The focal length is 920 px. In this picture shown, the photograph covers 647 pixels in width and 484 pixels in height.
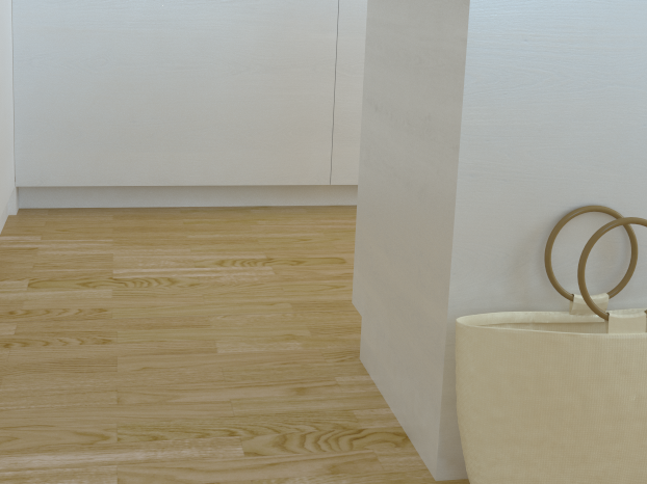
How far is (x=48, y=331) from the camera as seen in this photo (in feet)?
7.11

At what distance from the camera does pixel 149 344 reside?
2131 millimetres

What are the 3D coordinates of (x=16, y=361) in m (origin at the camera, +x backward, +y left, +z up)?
(-2.00, 0.66, -0.26)

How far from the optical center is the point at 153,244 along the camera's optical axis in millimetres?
2870

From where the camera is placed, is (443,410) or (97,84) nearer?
(443,410)

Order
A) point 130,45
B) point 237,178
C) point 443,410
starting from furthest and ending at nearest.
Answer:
point 237,178 → point 130,45 → point 443,410

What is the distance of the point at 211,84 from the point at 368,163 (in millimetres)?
1296

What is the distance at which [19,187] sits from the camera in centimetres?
319

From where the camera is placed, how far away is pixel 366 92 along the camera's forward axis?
2.00 metres

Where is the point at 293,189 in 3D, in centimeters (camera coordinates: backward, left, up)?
(-341, 11, 20)

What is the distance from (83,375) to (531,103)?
1.09 m

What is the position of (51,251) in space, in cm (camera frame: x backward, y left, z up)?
(-275, 81, -3)

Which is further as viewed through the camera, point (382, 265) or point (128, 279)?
point (128, 279)

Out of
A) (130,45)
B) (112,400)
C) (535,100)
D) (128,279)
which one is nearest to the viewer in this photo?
(535,100)

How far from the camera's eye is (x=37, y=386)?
74.6 inches

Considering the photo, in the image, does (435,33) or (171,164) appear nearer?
(435,33)

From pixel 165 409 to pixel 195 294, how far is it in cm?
66

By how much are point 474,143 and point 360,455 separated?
24.0 inches

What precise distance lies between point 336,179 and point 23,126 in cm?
111

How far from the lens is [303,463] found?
5.46 feet

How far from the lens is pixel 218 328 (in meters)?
2.24

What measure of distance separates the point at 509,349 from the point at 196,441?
2.02 feet

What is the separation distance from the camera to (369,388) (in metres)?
1.97
